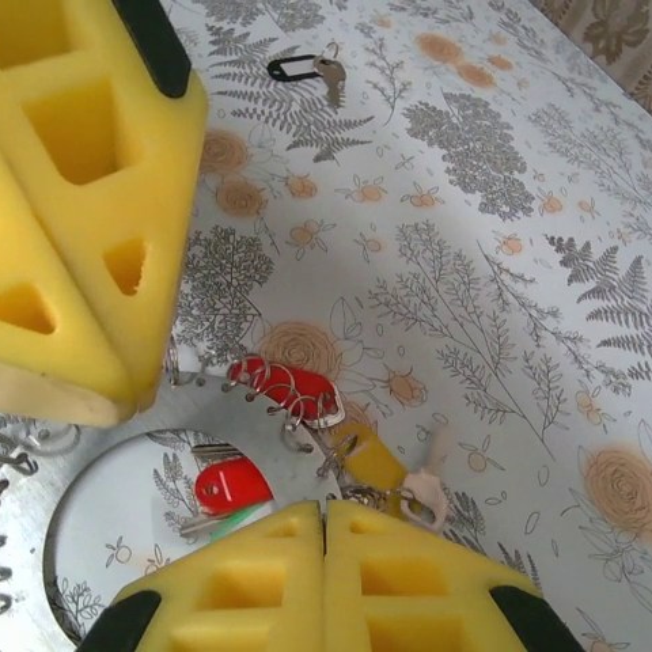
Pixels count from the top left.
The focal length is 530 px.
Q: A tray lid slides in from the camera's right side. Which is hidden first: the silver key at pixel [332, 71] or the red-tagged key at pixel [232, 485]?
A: The silver key.
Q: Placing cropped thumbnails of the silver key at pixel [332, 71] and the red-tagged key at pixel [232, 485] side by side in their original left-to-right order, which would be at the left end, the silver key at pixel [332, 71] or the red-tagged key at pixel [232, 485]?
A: The red-tagged key.
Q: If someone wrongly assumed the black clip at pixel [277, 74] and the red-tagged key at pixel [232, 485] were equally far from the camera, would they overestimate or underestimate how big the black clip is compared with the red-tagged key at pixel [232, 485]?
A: Underestimate.
